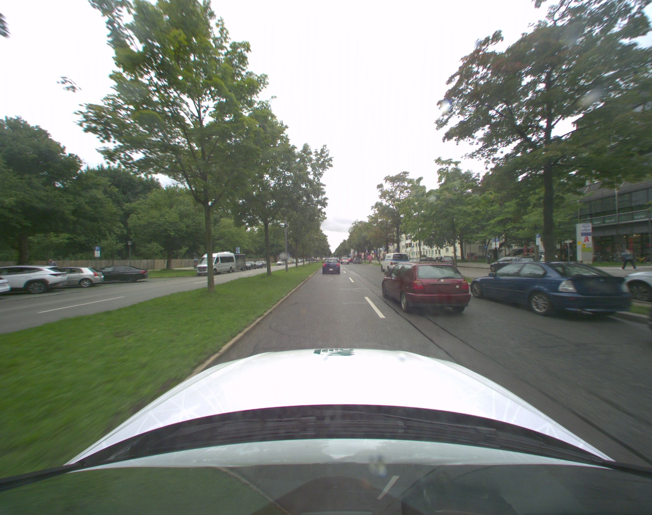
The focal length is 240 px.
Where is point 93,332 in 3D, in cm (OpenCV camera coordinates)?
(-434, 137, 446)

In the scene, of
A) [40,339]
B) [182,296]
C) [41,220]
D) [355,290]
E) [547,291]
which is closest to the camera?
[40,339]

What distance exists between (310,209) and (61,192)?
18.5 meters

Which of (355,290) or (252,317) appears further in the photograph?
(355,290)

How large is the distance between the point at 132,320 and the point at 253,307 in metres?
2.57

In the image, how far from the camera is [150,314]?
19.0 ft

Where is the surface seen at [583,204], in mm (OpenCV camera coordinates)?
(26794, -5417, 25838)

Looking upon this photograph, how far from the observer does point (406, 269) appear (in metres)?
7.09

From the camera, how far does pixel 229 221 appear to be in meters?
70.4

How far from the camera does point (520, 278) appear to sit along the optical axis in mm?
7055

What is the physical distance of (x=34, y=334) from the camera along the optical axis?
4.42 m

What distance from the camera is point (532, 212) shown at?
10696mm

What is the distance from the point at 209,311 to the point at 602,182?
1447 centimetres

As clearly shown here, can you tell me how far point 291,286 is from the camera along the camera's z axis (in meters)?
11.6

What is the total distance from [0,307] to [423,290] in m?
16.1

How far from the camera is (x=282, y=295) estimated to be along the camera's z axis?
9059 mm

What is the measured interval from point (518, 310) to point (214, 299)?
8.95 m

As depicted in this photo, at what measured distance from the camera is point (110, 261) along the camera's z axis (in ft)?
121

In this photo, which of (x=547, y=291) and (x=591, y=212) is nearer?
(x=547, y=291)

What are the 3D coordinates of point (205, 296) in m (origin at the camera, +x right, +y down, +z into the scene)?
(-4.11, 1.32, 8.01)

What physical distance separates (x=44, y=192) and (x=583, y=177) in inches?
1154

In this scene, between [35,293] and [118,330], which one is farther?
[35,293]

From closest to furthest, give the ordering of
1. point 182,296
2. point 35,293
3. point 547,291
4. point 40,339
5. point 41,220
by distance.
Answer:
point 40,339 → point 547,291 → point 182,296 → point 35,293 → point 41,220
